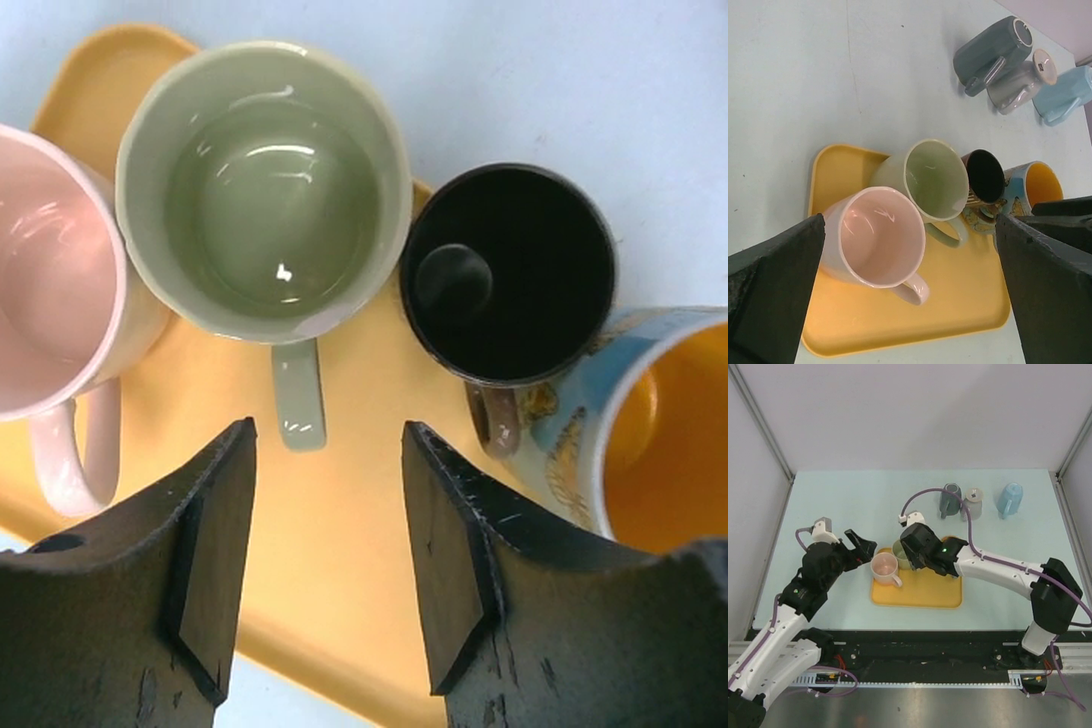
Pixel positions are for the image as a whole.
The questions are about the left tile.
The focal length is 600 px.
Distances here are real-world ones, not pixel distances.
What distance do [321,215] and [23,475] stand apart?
0.177m

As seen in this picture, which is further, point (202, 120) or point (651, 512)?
point (651, 512)

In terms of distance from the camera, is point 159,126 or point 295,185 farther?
point 295,185

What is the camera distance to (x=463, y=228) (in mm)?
234

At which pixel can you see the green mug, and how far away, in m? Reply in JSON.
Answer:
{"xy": [268, 205], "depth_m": 0.252}

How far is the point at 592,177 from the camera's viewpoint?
27.3 cm

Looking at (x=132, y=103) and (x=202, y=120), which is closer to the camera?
(x=202, y=120)

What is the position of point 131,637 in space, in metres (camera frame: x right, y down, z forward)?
(-0.024, 0.028, 0.059)

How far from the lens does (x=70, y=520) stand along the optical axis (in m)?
0.261

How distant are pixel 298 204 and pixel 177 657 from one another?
0.207 meters

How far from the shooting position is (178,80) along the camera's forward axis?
17.0cm

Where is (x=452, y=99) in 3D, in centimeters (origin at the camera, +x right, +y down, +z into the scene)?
(3.9, -11.7, 26.5)

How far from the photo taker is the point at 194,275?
20.6 centimetres

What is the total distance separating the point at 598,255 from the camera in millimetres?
189

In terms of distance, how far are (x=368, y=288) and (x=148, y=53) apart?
0.158 m

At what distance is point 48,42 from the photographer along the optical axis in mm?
247

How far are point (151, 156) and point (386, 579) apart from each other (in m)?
0.207

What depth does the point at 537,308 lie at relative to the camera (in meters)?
0.217
